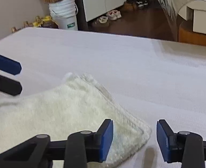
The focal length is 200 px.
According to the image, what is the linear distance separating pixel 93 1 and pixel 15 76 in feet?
7.232

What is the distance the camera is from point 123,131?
0.181m

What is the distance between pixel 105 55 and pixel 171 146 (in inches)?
10.43

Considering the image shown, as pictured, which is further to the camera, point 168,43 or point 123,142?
point 168,43

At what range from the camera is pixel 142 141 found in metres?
0.176

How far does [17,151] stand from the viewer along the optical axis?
0.267ft

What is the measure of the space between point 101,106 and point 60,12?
6.731 ft

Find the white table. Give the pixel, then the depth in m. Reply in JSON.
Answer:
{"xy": [199, 84], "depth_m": 0.243}

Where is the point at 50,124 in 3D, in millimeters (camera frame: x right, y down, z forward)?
(-54, 40, 194)

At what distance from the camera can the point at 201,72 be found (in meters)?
0.264

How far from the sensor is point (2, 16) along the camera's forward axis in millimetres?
1805

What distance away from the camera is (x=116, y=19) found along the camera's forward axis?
8.471ft

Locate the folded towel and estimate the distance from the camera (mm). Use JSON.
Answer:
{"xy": [58, 110], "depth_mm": 215}

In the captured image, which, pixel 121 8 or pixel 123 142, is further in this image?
pixel 121 8

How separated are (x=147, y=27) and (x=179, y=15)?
1995 mm

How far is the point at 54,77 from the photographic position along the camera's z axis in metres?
0.311

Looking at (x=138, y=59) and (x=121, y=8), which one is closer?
(x=138, y=59)

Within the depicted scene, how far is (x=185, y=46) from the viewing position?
0.336 metres

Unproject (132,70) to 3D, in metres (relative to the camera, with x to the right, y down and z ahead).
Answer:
(0.044, -0.020, 0.295)
